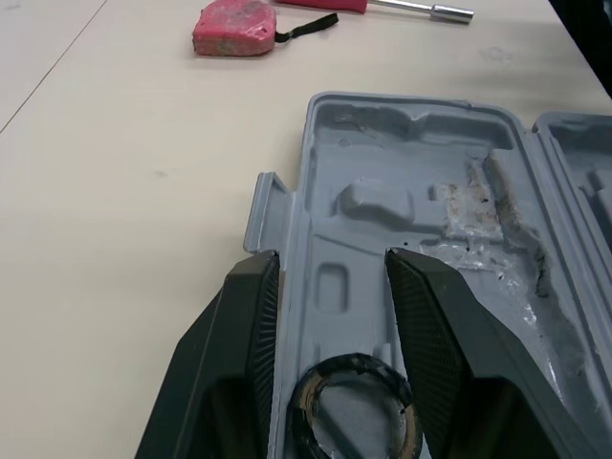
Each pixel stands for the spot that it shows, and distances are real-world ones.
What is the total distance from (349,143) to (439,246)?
0.077 m

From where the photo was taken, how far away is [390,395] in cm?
13.3

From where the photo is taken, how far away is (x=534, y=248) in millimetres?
165

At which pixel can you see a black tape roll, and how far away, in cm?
[356,406], 13.2 cm

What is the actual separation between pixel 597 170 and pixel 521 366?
0.188 meters

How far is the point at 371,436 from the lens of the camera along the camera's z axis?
12.7 cm

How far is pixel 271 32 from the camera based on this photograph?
273mm

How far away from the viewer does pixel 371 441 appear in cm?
12.6

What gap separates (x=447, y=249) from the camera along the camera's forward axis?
17.4 cm

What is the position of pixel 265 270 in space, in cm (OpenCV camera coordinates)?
(-0.9, 0.9, 8.2)

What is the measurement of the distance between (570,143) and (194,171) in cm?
21.4

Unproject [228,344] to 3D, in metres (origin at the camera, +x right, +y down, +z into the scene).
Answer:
(-0.013, 0.020, 0.063)

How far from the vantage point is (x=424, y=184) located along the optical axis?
0.196m

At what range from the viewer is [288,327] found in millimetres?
147

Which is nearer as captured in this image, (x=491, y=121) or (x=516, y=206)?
(x=516, y=206)

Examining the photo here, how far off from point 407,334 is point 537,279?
0.111m

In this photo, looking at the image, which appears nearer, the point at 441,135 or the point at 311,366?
the point at 311,366

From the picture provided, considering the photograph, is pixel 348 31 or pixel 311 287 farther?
pixel 348 31
